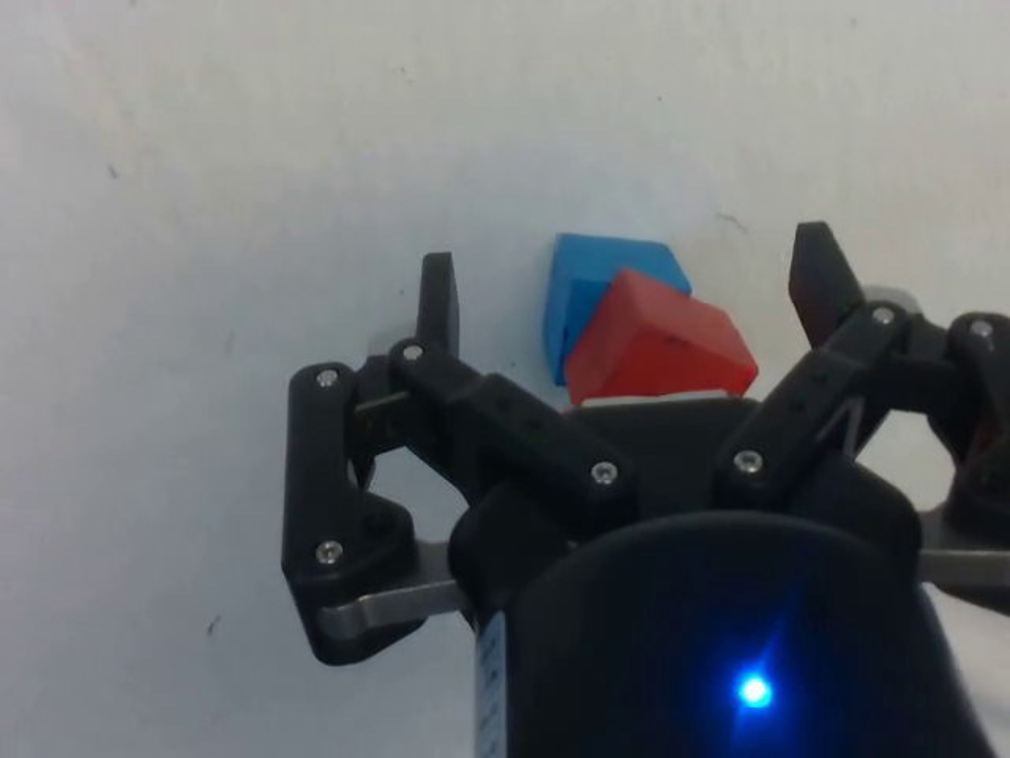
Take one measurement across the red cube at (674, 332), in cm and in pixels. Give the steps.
Real size ≈ 5.9 cm
Opposite edges: (580, 338), (736, 329)
Apparent size = √((736 − 580)² + (338 − 329)²) = 156 px
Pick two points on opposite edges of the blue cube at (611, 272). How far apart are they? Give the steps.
Real size ≈ 5.8 cm
Opposite edges: (544, 321), (655, 242)
Apparent size = √((655 − 544)² + (321 − 242)²) = 136 px
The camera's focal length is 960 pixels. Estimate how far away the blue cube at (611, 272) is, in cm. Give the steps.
Distance = focal length × real size ÷ apparent size = 960 × 5.8 ÷ 136 = 40.9 cm
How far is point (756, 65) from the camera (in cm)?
38.5
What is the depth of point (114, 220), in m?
0.40
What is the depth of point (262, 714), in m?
0.55
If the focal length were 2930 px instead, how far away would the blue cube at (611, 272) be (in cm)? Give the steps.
Distance = focal length × real size ÷ apparent size = 2930 × 5.8 ÷ 136 = 125.0 cm
